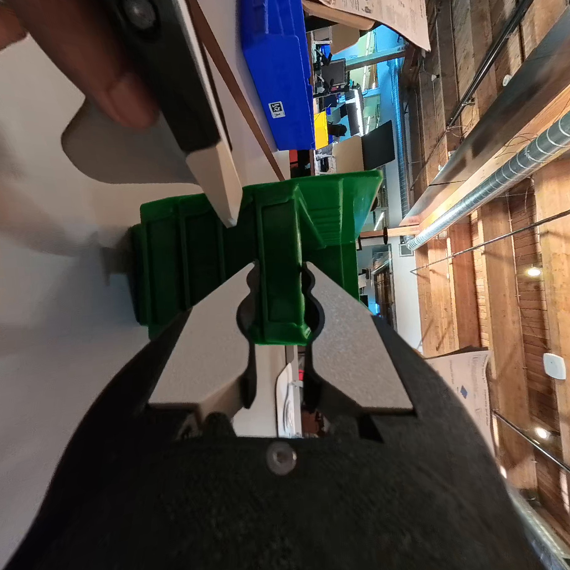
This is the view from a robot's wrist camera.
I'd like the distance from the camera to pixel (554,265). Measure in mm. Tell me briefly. Along the camera's viewing axis, pixel (554,265) is 2742 mm out.
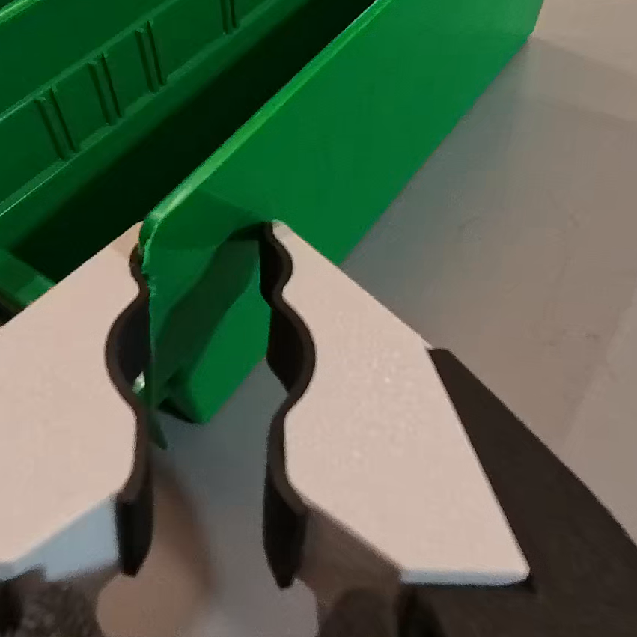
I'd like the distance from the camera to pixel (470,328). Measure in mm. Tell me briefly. Along the camera's viewing axis, pixel (470,328) is 217 mm out.
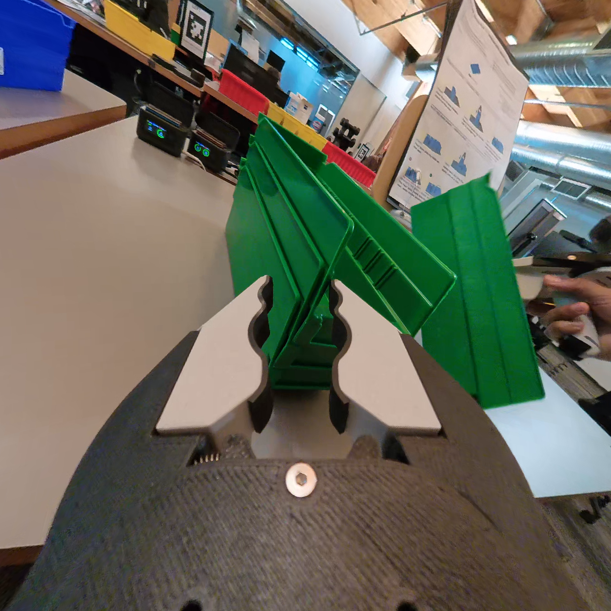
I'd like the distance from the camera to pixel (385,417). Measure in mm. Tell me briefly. Along the camera's viewing axis, pixel (385,417) is 66 mm out.
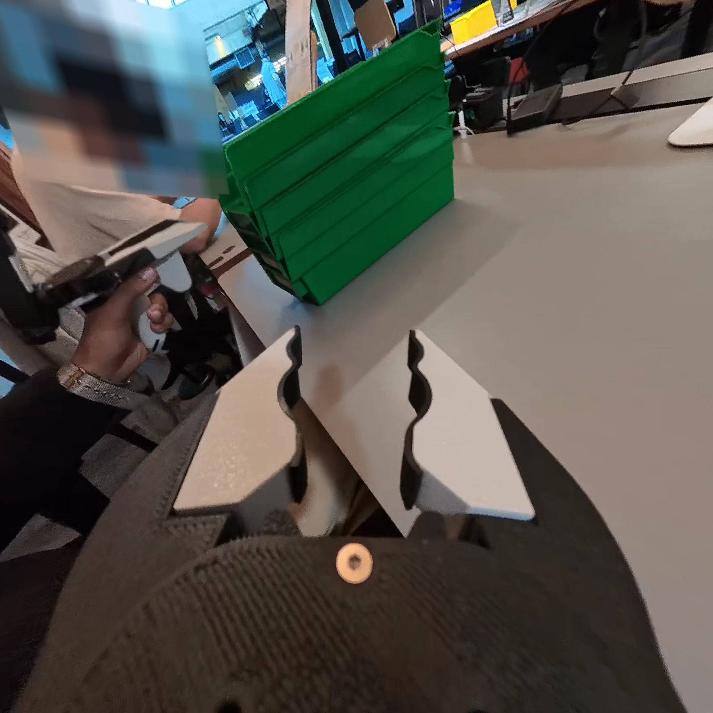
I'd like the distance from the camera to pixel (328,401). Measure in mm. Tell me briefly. Along the camera's viewing axis, pixel (328,401) is 271 mm out.
